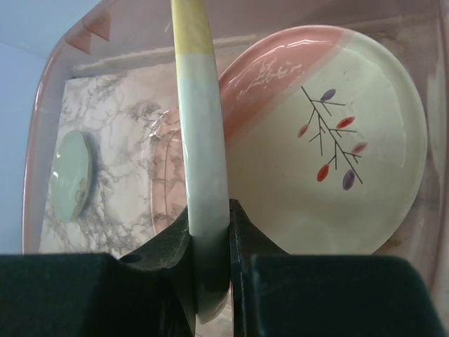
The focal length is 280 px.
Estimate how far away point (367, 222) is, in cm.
17.9
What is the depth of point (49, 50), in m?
0.65
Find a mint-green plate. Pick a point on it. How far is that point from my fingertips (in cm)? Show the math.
Where the fingertips would meet: pixel (215, 206), depth: about 14.9 cm
Mint-green plate: pixel (72, 165), depth: about 61.3 cm
Forward = object depth - fingertip depth = 61.3 - 14.9 = 46.4 cm
Right of the fingertips: about -33.9 cm
Down from the fingertips: about -3.0 cm
Total distance = sqrt(forward^2 + right^2 + down^2) = sqrt(46.4^2 + (-33.9)^2 + (-3.0)^2) = 57.5 cm
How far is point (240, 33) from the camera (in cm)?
34.8
